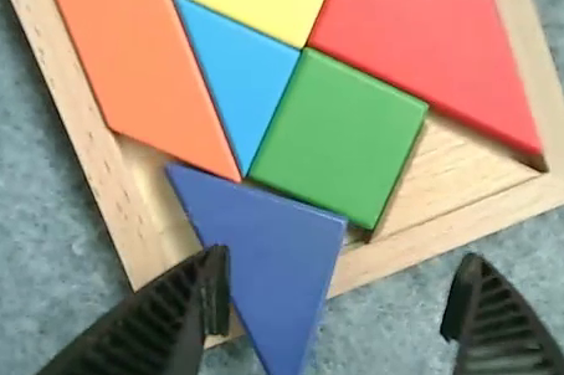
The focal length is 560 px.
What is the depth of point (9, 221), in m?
0.14
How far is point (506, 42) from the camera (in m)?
0.14
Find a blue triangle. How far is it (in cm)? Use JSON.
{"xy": [246, 66], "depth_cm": 13.6}
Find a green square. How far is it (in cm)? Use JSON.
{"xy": [343, 131], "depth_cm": 14.0}
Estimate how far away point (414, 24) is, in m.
0.14
